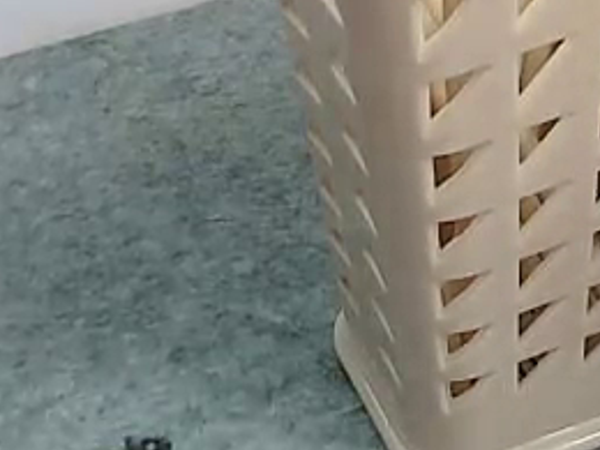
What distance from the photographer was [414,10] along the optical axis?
17.0 cm

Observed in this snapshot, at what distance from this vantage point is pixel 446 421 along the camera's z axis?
0.241 meters

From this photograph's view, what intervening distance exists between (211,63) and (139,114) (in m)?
0.039

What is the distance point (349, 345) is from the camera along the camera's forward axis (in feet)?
0.920

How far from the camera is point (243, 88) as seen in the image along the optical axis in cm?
40.7

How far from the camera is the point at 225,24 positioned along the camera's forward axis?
0.448 metres

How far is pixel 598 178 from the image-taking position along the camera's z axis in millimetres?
206

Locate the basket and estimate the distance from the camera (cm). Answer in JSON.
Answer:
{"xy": [585, 100], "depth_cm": 19.2}

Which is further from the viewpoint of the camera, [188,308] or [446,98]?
[188,308]

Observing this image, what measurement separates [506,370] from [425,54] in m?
0.086

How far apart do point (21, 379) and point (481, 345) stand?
14.6 cm

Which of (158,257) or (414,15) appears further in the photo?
(158,257)

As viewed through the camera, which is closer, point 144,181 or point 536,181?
point 536,181

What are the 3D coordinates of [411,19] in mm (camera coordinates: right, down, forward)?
(17, -32, 171)

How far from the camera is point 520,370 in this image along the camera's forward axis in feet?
0.780

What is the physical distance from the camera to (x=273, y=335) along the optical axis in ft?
0.992

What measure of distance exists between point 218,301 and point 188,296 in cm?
1.0

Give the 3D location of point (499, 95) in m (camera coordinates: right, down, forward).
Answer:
(0.033, -0.022, 0.184)
